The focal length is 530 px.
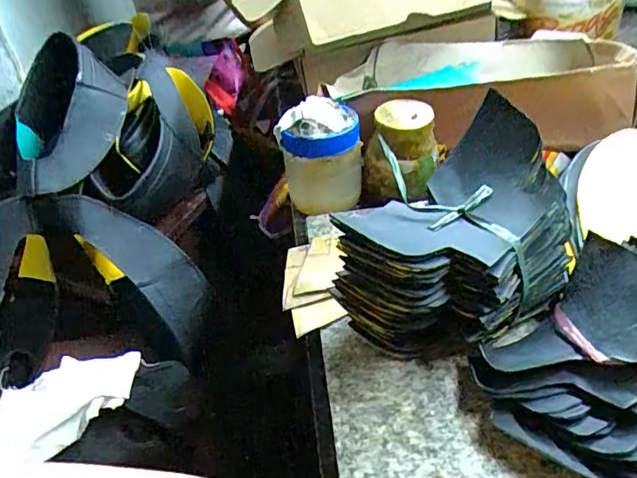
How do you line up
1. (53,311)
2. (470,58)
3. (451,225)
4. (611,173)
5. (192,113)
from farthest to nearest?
(192,113) > (53,311) > (470,58) > (611,173) > (451,225)

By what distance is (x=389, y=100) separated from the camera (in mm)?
513

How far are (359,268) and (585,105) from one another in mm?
336

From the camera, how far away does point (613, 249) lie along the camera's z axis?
0.346 meters

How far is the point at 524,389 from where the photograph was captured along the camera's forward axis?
31.7 cm

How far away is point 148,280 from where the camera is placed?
0.657 meters

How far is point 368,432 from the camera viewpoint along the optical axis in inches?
12.92

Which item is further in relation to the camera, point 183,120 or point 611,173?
point 183,120

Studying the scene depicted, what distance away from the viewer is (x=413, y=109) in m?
0.497

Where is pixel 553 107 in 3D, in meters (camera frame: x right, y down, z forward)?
(0.222, -0.124, 0.503)

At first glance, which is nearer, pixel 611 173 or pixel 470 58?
pixel 611 173

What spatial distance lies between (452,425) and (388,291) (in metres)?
0.095

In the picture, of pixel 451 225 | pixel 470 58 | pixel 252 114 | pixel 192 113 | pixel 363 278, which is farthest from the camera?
pixel 252 114

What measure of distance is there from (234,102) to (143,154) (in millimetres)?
324

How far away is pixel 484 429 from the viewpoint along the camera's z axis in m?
0.321

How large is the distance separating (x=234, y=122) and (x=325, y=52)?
0.468m

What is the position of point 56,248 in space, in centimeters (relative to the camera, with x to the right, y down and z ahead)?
(-34.6, 1.3, 70.2)

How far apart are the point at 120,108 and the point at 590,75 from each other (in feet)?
2.036

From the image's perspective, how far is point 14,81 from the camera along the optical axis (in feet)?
3.361

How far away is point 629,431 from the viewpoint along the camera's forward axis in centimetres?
28.3

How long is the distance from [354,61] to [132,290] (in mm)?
445

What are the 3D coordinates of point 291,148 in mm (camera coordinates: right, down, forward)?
(-25, -85, 501)

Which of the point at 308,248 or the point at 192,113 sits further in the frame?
the point at 192,113
